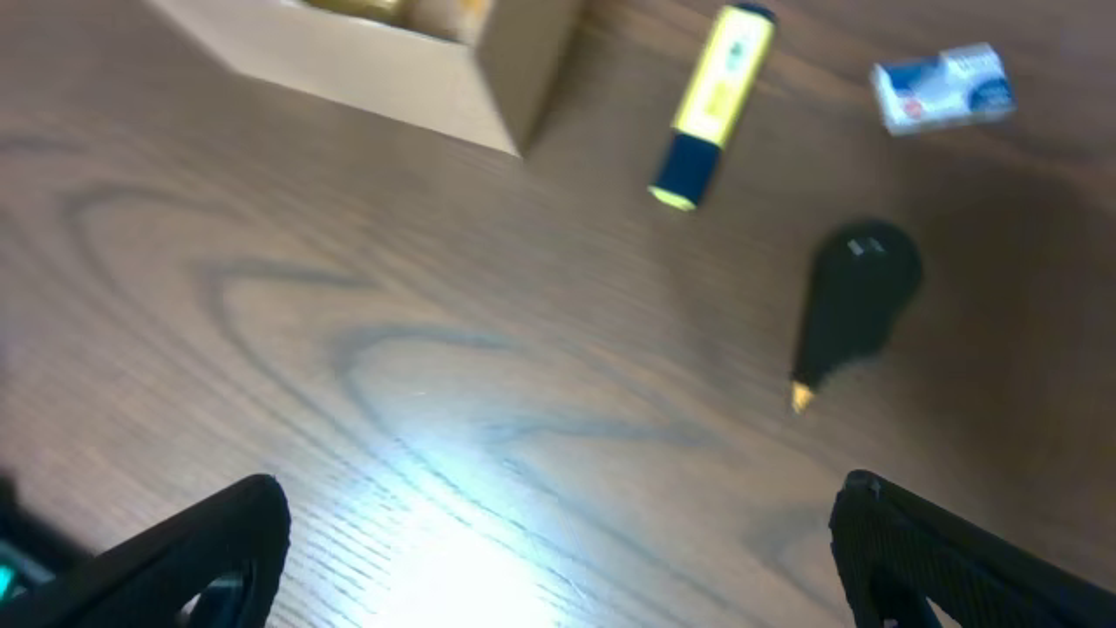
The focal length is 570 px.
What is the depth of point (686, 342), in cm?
28.5
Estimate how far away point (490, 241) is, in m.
0.307
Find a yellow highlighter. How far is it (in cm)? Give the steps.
Location: (738, 44)
Edge pixels: (685, 93), (739, 115)
Apparent span = √((739 - 685)² + (115 - 93)²) = 58 px
Actual span ≈ 2.9 cm
Distance = focal length × actual span / apparent span = 570 × 2.9 / 58 = 28.5 cm
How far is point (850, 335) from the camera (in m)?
0.261
